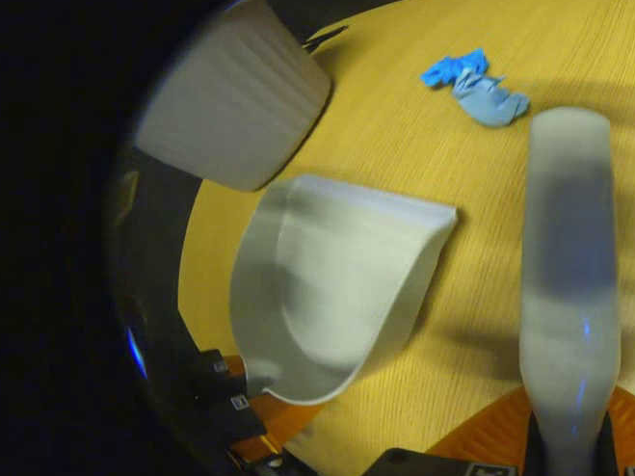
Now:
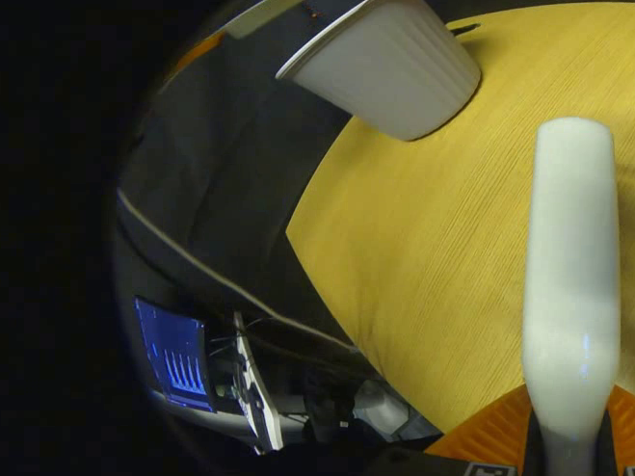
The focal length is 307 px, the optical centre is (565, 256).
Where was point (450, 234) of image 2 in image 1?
hidden
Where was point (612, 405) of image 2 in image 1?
on the gripper
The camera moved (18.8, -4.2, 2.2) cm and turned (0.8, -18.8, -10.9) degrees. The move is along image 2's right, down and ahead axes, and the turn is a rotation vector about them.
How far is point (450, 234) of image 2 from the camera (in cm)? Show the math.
Match in image 1: hidden, so can't triangulate
Depth ≈ 24.0 cm
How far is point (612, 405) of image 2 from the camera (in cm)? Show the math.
Match in image 1: it moves with the camera, so can't triangulate
Depth ≈ 11.0 cm
